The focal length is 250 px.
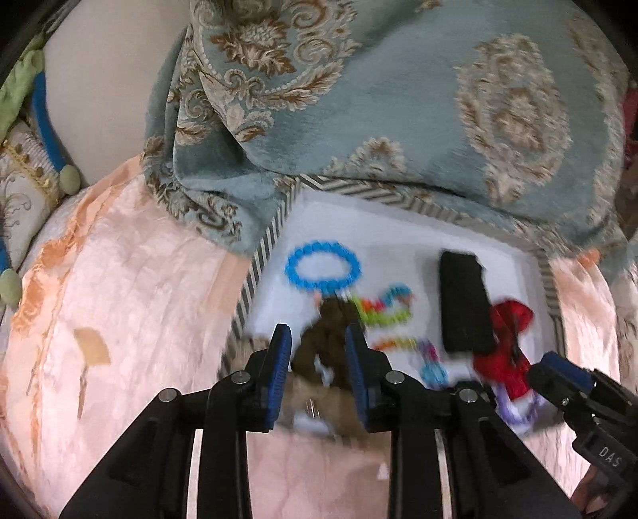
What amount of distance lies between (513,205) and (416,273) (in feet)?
0.618

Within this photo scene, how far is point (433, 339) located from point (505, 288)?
5.04 inches

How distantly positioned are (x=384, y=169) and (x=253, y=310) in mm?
195

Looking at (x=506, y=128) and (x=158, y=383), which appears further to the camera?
(x=506, y=128)

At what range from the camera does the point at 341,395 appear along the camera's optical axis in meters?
0.138

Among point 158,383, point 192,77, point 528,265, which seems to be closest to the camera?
point 158,383

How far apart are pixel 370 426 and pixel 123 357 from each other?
231 mm

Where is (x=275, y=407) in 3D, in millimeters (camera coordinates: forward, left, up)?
(72, 15, -47)

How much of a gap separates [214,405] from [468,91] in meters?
0.331

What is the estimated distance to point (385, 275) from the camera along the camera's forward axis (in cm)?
22.6

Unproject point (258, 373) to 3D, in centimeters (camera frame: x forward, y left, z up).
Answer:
(8.2, 2.2, -3.9)

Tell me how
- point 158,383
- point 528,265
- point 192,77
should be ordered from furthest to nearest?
point 528,265
point 192,77
point 158,383

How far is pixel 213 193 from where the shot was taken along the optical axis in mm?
260

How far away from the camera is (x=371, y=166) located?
0.805 feet

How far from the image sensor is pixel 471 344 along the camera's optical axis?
175 millimetres

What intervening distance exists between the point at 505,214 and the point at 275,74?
1.102ft

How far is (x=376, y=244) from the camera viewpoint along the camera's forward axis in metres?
0.242

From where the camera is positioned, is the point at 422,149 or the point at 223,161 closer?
the point at 422,149

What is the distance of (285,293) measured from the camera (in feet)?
0.697

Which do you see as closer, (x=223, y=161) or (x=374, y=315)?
(x=374, y=315)

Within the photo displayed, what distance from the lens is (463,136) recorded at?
0.210 meters

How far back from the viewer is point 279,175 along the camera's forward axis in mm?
265

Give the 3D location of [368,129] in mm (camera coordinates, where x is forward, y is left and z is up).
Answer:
(231, -53, 148)
